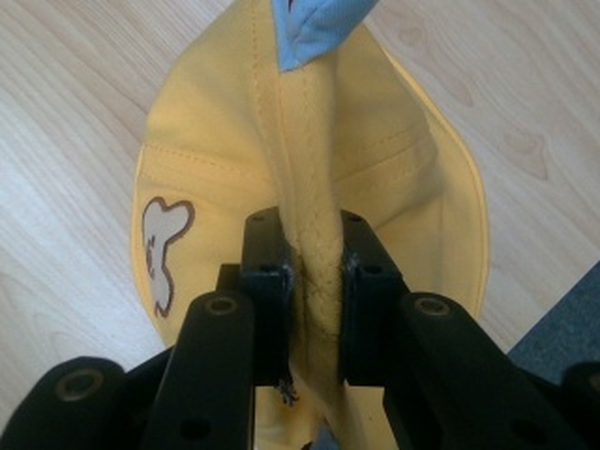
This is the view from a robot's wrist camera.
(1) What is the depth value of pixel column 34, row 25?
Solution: about 22.7 centimetres
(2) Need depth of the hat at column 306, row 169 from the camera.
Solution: about 8.8 centimetres
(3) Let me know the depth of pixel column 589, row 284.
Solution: about 95.1 centimetres
